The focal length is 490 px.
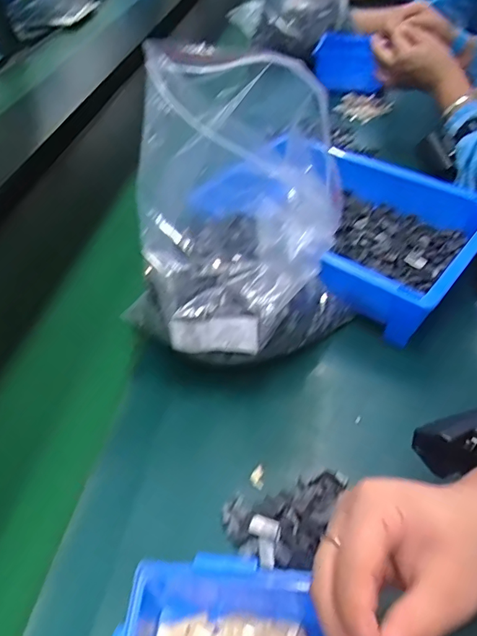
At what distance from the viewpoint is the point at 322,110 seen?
39.5 cm

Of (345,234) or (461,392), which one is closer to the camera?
(461,392)

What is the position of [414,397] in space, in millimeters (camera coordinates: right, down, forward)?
(163, 73, 458)

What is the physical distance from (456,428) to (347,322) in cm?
19.4

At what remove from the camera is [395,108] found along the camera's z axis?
2.954 feet

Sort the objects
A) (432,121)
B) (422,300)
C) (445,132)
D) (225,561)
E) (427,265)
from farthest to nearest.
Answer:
(432,121)
(445,132)
(427,265)
(422,300)
(225,561)

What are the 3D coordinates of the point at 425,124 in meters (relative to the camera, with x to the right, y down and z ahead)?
(0.331, -0.341, 0.874)

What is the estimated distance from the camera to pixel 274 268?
41.9 cm

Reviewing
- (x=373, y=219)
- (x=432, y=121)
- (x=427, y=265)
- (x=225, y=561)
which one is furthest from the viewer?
(x=432, y=121)

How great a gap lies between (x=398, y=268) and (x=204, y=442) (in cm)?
27.3

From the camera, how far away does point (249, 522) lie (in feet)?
1.219

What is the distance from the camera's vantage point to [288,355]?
1.580 feet

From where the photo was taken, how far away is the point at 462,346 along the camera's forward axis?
526 millimetres

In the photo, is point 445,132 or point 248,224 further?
point 445,132

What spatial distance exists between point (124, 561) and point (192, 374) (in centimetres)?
17.3

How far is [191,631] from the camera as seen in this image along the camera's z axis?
325 mm

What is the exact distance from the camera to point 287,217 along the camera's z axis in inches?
17.15

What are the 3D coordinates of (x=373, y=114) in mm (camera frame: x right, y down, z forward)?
(262, -396, 961)

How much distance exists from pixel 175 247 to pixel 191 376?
0.475ft

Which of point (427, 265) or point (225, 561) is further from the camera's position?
point (427, 265)

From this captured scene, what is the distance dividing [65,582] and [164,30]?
2.481 metres

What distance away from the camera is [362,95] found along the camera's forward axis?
3.106 ft

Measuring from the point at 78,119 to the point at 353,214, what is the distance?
0.637 meters
